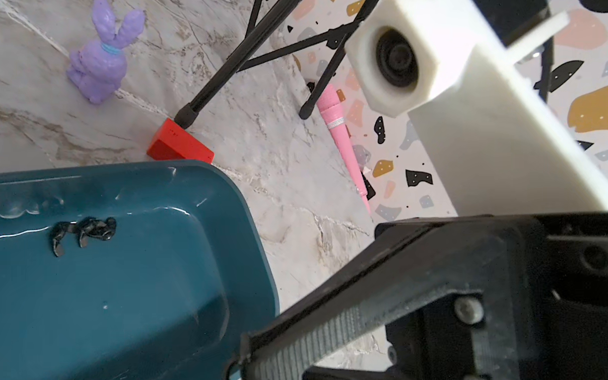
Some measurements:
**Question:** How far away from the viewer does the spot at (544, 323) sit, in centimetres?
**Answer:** 9.2

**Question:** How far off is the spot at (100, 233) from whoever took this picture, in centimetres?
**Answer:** 24.3

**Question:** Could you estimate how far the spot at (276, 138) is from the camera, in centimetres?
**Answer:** 47.3

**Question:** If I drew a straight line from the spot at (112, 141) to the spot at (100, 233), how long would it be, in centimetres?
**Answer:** 8.8

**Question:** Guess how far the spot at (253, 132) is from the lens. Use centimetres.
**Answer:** 44.1

